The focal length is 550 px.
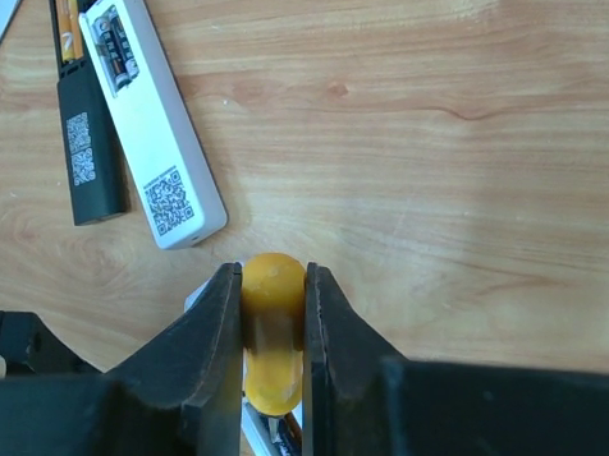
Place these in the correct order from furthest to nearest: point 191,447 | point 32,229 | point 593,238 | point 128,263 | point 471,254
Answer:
point 32,229 > point 128,263 > point 471,254 > point 593,238 > point 191,447

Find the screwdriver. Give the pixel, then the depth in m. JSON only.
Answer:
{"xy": [273, 357], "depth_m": 0.130}

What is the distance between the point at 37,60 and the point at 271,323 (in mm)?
317

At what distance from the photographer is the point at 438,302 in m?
0.227

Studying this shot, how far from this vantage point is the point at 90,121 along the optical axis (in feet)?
1.012

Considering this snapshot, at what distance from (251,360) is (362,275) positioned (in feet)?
0.390

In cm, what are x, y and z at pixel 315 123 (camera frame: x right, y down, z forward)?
(0.5, -4.8, 25.3)

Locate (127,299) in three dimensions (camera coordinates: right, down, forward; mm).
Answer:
(-104, 42, 316)

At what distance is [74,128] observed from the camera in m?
0.314

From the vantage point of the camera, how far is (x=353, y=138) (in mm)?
243

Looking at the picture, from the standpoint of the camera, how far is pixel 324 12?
0.249 meters

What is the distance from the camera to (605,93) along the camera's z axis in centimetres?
19.6

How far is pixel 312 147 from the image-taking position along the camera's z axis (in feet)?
0.831

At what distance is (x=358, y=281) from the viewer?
0.244 meters

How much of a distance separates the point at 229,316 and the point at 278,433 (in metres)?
0.164

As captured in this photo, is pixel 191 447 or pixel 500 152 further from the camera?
pixel 500 152

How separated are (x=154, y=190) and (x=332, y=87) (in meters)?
0.103

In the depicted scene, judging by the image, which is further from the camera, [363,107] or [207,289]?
[363,107]
